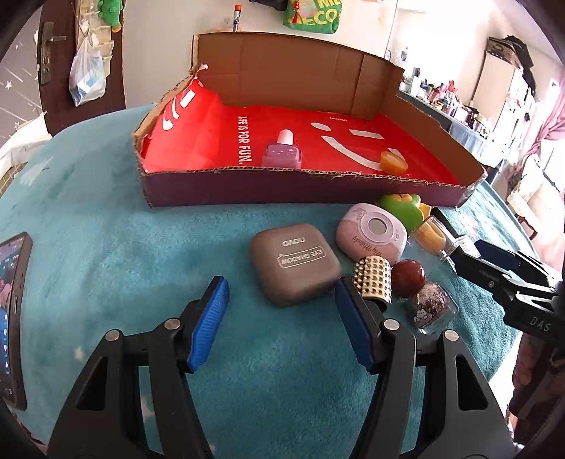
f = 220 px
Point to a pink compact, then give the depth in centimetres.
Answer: column 370, row 235, 13.8 cm
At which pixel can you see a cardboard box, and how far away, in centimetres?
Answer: column 247, row 192, 15.7 cm
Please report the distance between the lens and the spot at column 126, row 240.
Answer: 13.0 cm
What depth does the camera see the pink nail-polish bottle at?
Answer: 18.9 cm
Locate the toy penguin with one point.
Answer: I can't see the toy penguin here.
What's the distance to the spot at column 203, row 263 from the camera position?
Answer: 13.0 cm
